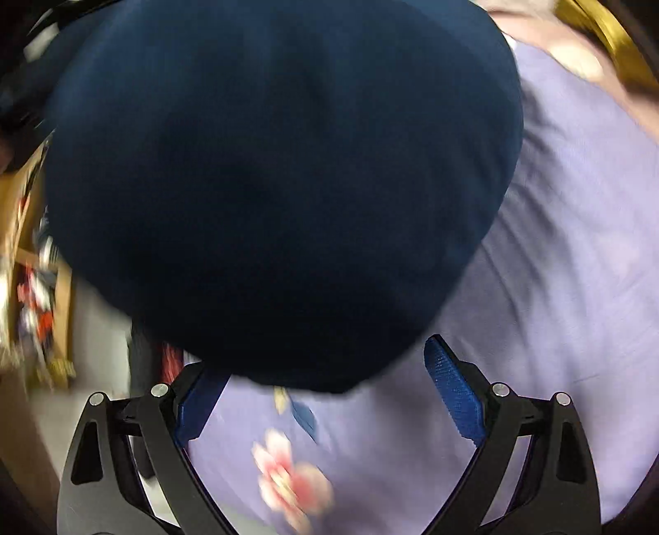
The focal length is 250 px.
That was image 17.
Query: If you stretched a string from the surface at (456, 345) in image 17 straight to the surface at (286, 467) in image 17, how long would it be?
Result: 14.0in
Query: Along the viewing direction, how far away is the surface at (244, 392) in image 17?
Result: 18.7in
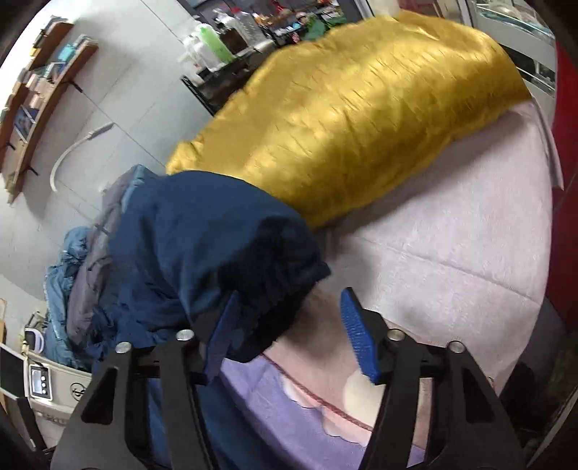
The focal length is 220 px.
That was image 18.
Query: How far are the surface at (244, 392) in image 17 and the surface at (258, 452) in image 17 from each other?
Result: 5.3in
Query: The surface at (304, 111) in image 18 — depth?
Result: 8.9in
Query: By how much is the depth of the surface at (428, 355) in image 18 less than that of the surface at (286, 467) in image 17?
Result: 11.2in
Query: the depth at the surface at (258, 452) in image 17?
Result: 15.9in
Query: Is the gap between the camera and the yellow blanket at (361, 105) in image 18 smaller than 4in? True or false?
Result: false
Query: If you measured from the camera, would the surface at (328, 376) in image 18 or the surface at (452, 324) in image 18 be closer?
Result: the surface at (452, 324) in image 18
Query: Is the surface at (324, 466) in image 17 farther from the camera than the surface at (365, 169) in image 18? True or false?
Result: true
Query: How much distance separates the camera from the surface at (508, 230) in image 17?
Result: 9.0in
